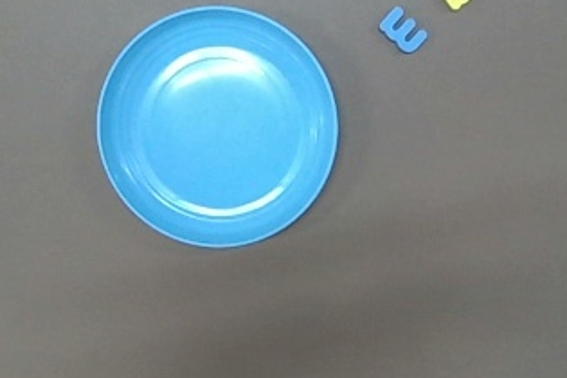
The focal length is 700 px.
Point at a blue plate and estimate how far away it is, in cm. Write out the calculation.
Position in the image: (215, 107)
Endpoints: (132, 41), (302, 211)
Span in the image = √((302 - 132)² + (211 - 41)²) = 240 px
Actual span ≈ 19.7 cm
Depth = focal length × actual span / span in the image = 700 × 19.7 / 240 = 57.5 cm
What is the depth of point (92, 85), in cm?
59.2
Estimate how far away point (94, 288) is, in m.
0.620
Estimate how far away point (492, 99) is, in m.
0.591
